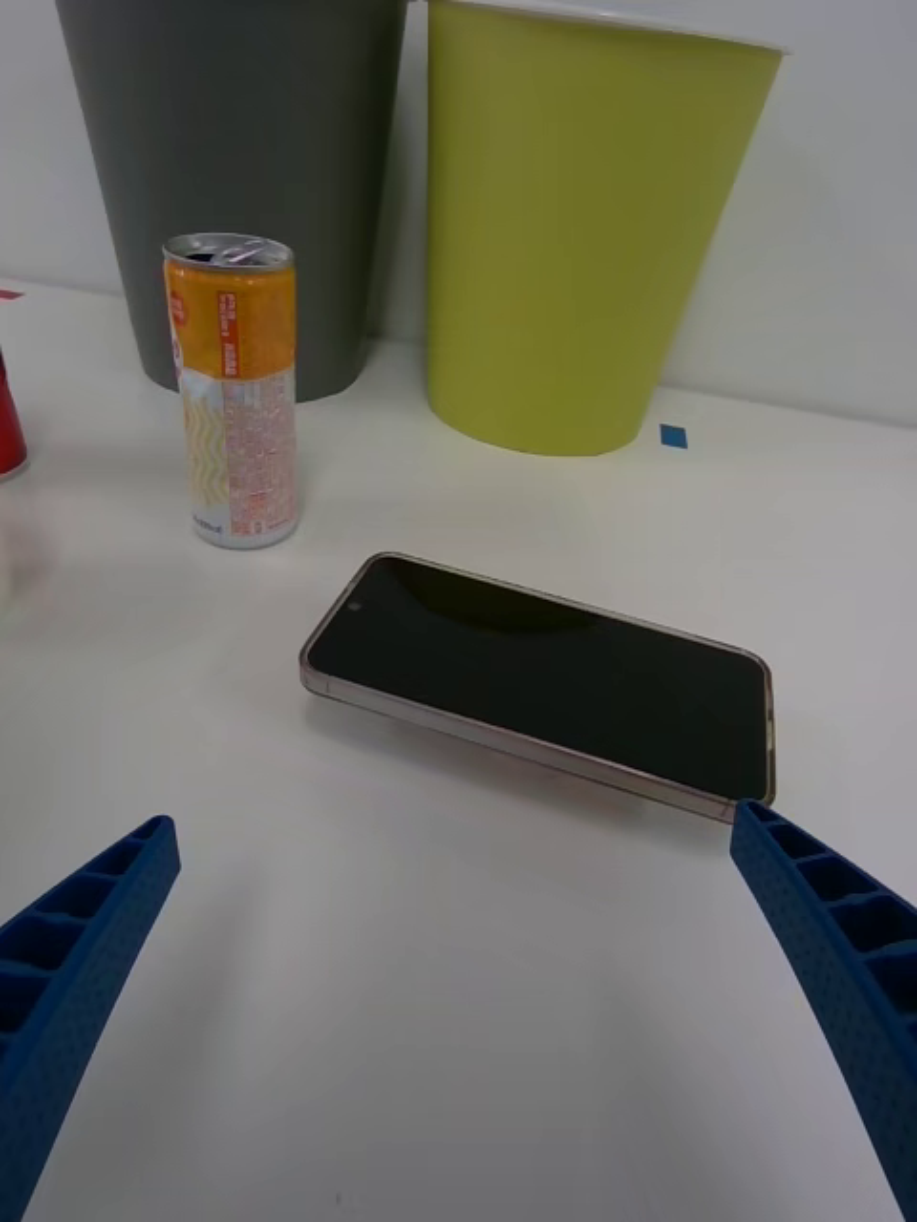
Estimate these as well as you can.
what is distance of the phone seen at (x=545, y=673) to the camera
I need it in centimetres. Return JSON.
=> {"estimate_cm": 26.7}
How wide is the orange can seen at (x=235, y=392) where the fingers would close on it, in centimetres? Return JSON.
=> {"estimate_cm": 4.9}
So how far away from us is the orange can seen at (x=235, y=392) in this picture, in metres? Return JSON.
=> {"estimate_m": 0.316}
